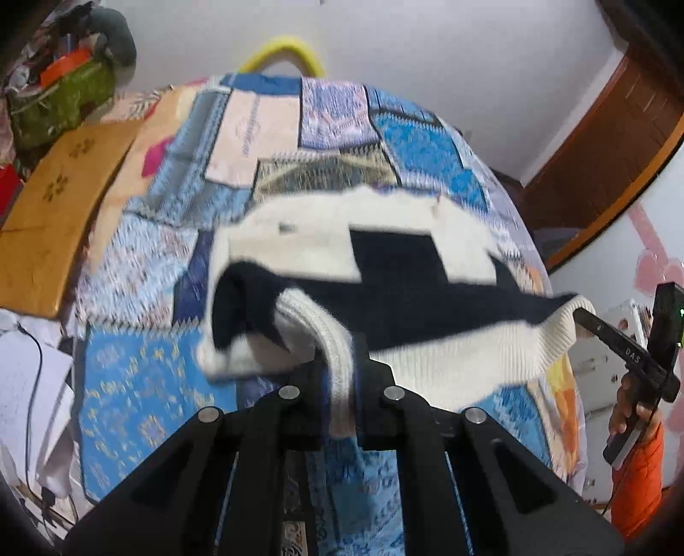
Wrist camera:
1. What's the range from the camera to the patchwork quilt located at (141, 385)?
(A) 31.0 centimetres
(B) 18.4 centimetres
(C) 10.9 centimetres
B
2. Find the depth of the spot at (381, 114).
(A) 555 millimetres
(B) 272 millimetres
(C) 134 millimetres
A
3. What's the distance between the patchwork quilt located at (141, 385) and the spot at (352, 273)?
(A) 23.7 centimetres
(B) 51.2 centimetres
A
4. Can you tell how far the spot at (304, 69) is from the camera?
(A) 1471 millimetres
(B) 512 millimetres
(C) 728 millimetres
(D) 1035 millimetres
D
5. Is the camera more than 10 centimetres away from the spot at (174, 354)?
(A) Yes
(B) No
A
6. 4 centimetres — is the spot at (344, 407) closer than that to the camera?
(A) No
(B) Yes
A
